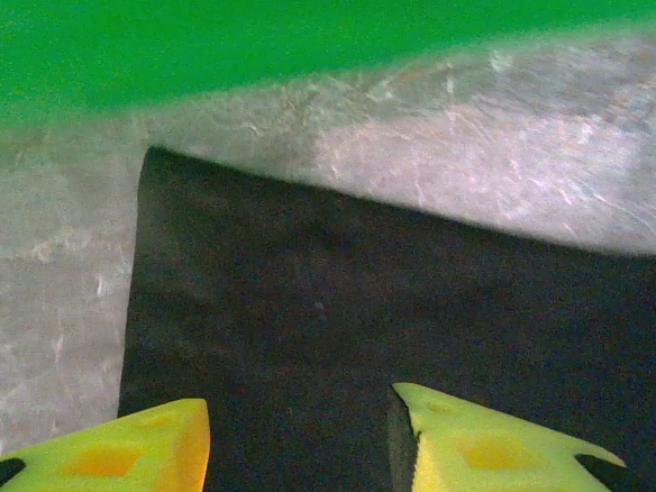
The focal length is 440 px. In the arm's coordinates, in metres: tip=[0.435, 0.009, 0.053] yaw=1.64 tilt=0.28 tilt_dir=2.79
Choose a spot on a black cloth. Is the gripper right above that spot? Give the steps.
Black cloth: at (285, 299)
Spot straight below the gripper: (283, 338)
Offset right in the image ≈ 0.001 m
Offset up in the image ≈ 0.012 m
Image right, in the arm's axes = (cos(yaw), sin(yaw)) = (cos(1.64), sin(1.64)) = (-0.069, 0.998)
Image up, in the arm's axes = (-sin(yaw), cos(yaw)) = (-0.998, -0.069)
Move = offset right × image right + offset up × image up = 0.001 × (-0.069, 0.998) + 0.012 × (-0.998, -0.069) = (-0.012, 0.000) m
New position = tip + move = (0.435, 0.009) + (-0.012, 0.000) = (0.423, 0.009) m
Distance to move = √((-0.012)² + 0.000²) = 0.012 m
Lined up (within 0.02 m)? 0.012 < 0.02, so yes
